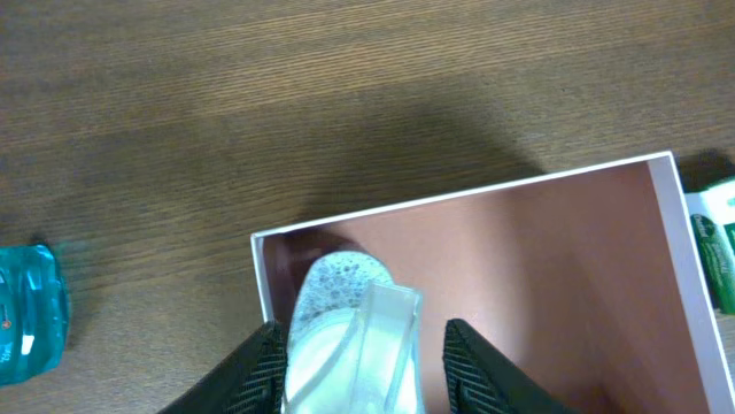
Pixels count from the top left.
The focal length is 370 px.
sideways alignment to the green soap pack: Right by 222 millimetres.
